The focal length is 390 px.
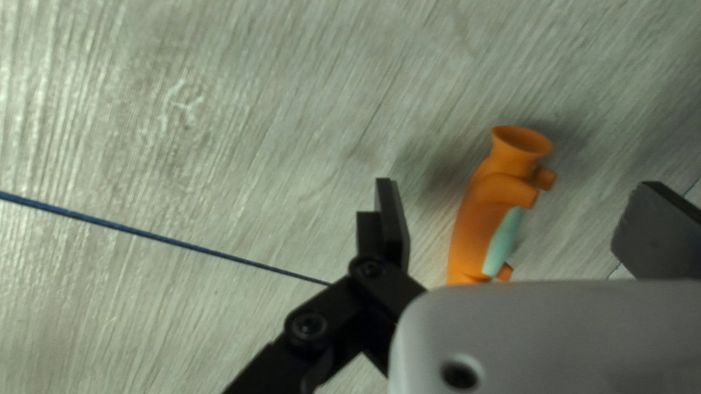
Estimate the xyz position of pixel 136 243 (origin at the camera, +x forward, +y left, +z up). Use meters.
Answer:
(0.154, 0.083, -0.018)

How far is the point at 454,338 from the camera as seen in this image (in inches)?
2.84

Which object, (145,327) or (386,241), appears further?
(145,327)

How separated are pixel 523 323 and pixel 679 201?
9.4 centimetres

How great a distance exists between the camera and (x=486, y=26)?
0.456ft

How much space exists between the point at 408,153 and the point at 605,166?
95 millimetres

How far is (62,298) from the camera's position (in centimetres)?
16.0

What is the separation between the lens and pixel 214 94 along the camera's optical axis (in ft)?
0.44

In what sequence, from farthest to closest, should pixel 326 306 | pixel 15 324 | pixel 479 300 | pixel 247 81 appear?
pixel 15 324 > pixel 247 81 > pixel 326 306 > pixel 479 300

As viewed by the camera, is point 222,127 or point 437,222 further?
point 437,222

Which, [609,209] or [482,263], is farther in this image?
[609,209]

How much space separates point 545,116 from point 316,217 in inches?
4.02

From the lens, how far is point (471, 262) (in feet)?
0.55

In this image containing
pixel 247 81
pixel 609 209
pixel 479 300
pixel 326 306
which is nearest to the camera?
pixel 479 300

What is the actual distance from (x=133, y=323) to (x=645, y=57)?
23.9cm

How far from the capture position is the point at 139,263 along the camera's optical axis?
0.16m

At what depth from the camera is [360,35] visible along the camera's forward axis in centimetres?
13.3

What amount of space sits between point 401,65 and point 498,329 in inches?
3.88

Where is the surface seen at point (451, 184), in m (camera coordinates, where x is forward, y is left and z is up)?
(0.167, -0.044, 0.005)

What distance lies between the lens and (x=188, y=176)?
0.476 feet

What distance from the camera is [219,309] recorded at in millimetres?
177

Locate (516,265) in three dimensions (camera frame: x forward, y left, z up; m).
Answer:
(0.197, -0.084, -0.034)

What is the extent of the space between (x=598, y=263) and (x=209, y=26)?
21.3 centimetres
